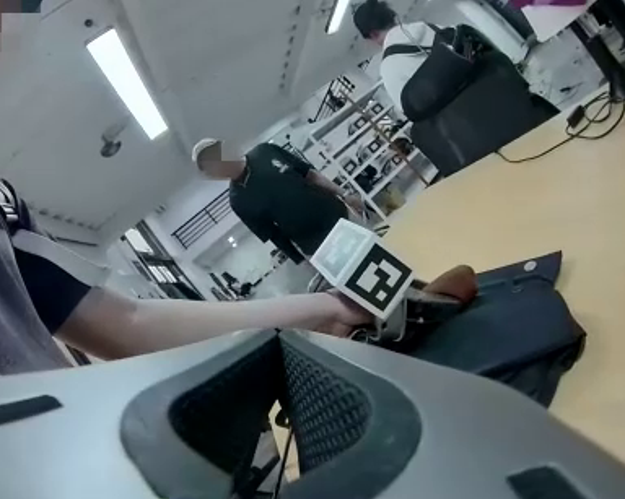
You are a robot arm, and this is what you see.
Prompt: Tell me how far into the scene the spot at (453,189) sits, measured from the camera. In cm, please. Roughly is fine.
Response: 80

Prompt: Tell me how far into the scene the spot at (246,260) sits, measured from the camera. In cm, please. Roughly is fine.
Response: 405

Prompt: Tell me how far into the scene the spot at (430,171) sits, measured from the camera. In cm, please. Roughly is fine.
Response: 392

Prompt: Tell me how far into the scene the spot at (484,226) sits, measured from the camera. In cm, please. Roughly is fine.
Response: 49

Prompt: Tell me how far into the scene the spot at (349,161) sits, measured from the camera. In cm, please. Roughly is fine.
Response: 343

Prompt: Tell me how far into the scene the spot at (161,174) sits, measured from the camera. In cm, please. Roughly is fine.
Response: 306

